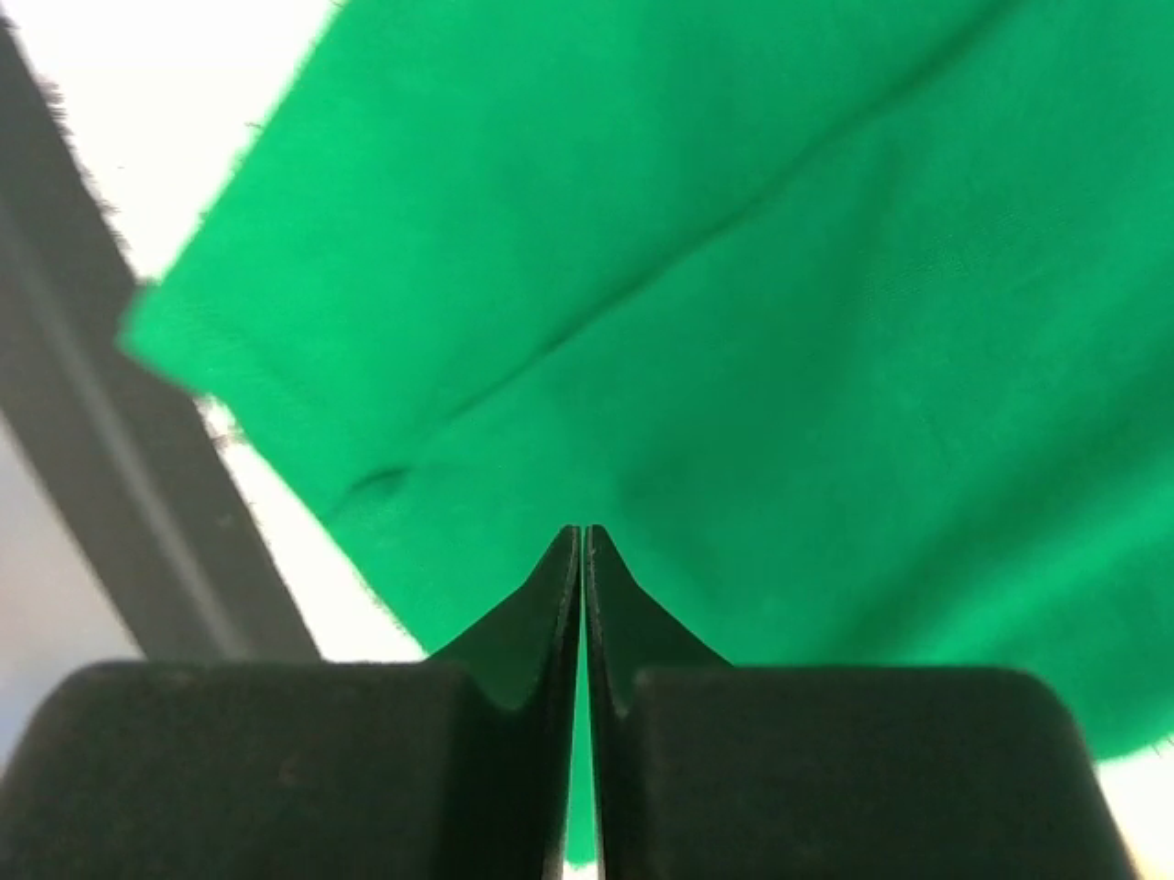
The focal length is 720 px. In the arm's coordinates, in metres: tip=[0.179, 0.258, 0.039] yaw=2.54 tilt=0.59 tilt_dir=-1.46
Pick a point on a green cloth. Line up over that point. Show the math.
Green cloth: at (784, 292)
Going straight down, the gripper lands at: (621, 492)
Offset right in the picture ≈ 0.032 m
Offset up in the picture ≈ 0.050 m
Picture right, in the arm's axes = (cos(yaw), sin(yaw)) = (cos(2.54), sin(2.54)) = (-0.824, 0.566)
Picture up, in the arm's axes = (-sin(yaw), cos(yaw)) = (-0.566, -0.824)
Move = offset right * picture right + offset up * picture up = 0.032 * (-0.824, 0.566) + 0.050 * (-0.566, -0.824) = (-0.055, -0.023) m
Target = tip + move = (0.179, 0.258) + (-0.055, -0.023) = (0.124, 0.235) m
Length of the move = sqrt((-0.055)^2 + (-0.023)^2) = 0.060 m
Lined up to begin with (within 0.02 m)? 0.060 >= 0.02, so no
